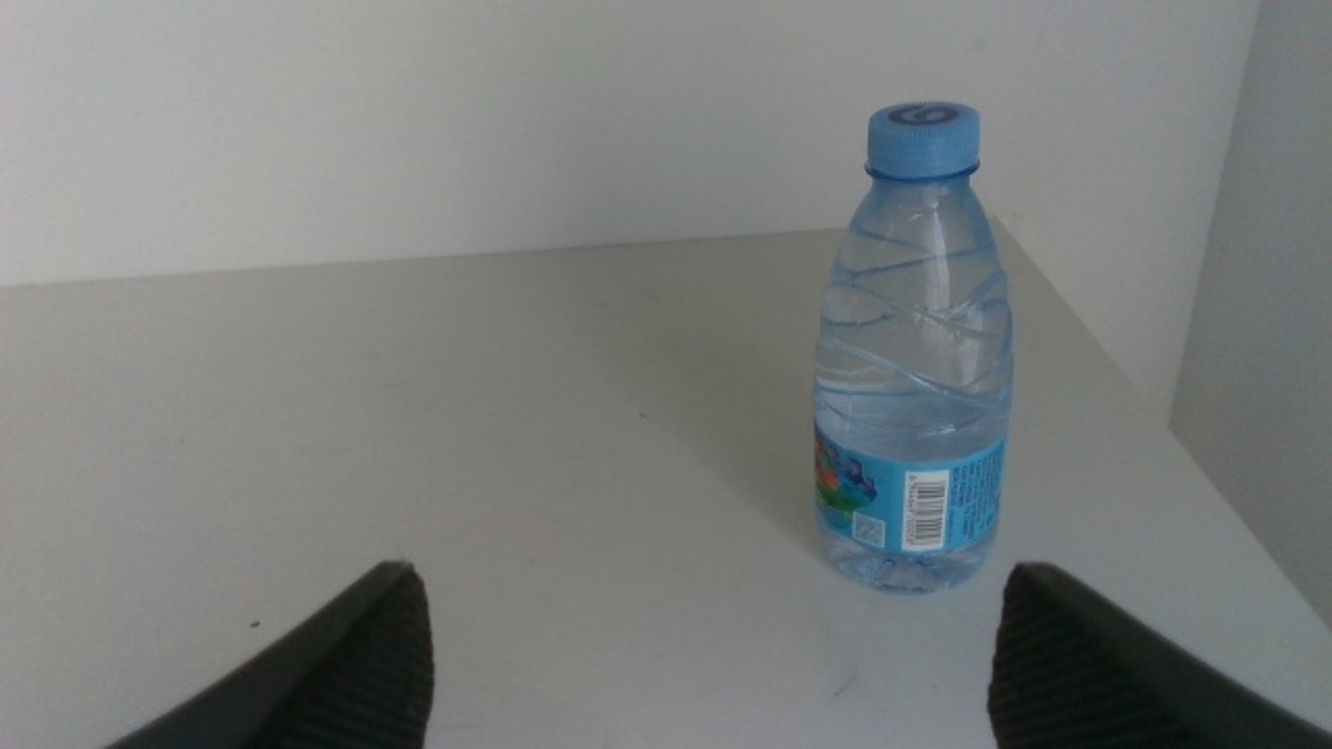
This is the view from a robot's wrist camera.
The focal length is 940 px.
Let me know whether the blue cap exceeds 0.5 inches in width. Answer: Yes
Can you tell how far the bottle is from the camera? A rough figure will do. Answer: About 12 inches
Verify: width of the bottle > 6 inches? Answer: No
